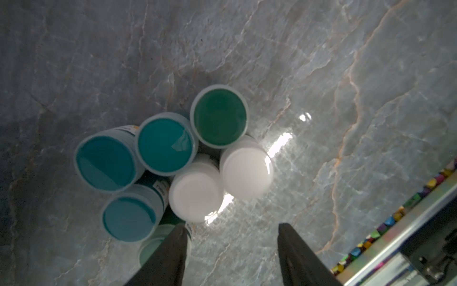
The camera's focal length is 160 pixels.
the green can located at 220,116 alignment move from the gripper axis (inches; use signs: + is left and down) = +0.2, -2.3
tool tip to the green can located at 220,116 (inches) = 2.5
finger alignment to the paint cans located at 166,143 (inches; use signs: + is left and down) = +1.4, -1.8
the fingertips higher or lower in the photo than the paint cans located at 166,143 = lower
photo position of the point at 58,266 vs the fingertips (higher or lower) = lower
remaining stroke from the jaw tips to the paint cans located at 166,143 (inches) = 0.6
